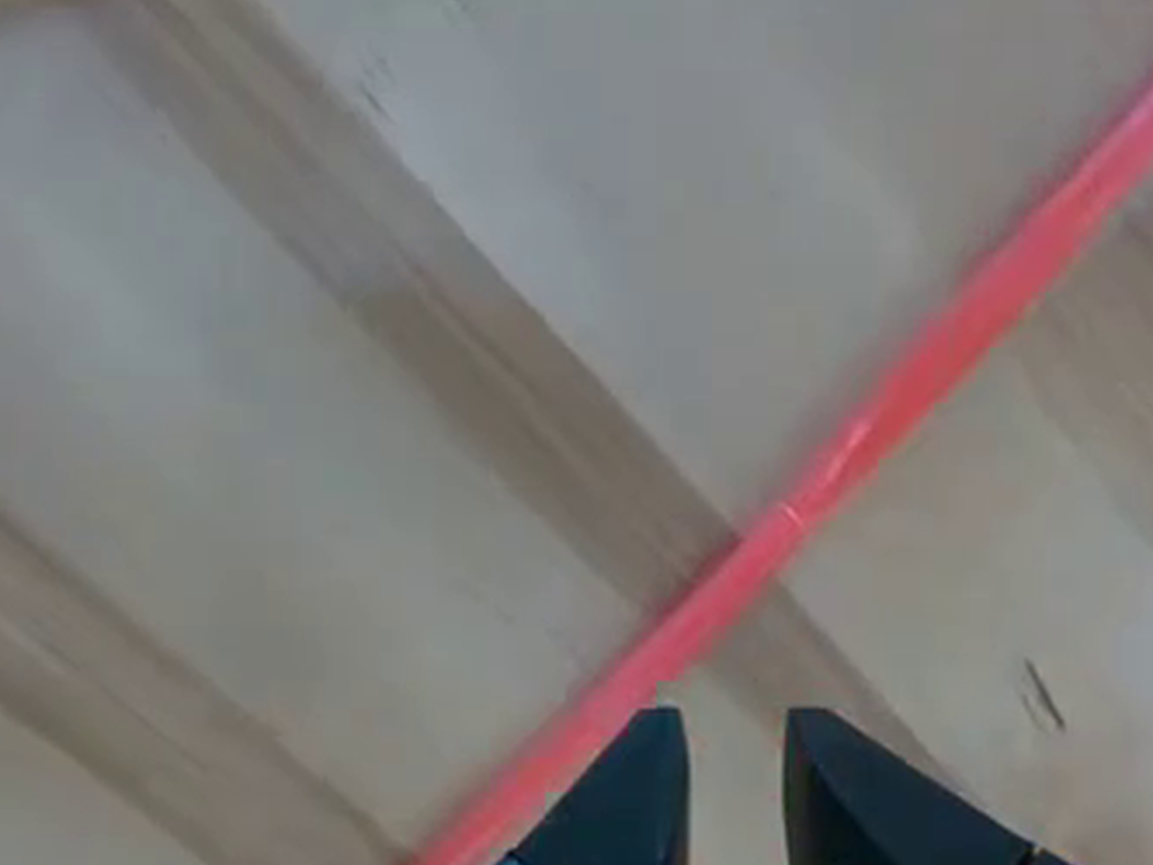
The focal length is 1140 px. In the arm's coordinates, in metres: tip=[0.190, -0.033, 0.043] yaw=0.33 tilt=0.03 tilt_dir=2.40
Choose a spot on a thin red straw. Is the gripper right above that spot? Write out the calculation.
Thin red straw: pixel (911, 383)
Where the gripper would land: (729, 577)
Error right in the image ~ 0.024 m
Error up in the image ~ 0.028 m
Image right, in the arm's axes = (cos(yaw), sin(yaw)) = (cos(0.33), sin(0.33)) = (0.946, 0.324)
Image up, in the arm's axes = (-sin(yaw), cos(yaw)) = (-0.324, 0.946)
Move = error right * image right + error up * image up = 0.024 * (0.946, 0.324) + 0.028 * (-0.324, 0.946) = (0.014, 0.034) m
Target = tip + move = (0.190, -0.033) + (0.014, 0.034) = (0.204, 0.001) m
Distance to move = sqrt(0.014**2 + 0.034**2) = 0.037 m
Lined up (within 0.02 m)? 0.037 >= 0.02, so no
